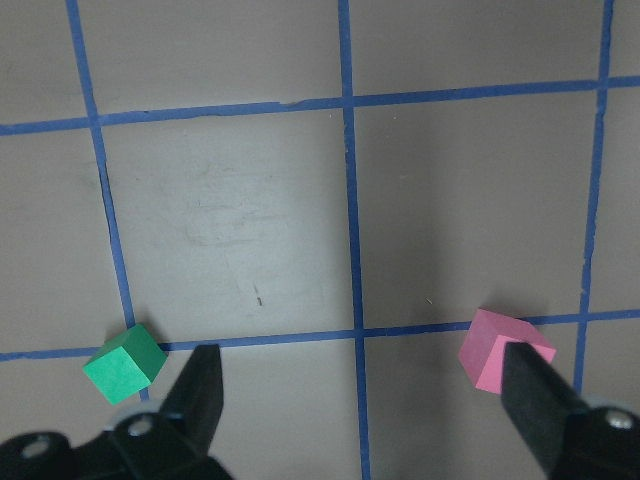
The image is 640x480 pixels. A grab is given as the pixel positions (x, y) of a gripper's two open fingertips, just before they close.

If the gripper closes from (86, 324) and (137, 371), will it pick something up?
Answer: No

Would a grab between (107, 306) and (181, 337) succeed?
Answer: No

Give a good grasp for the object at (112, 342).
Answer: [[94, 333], [154, 388]]

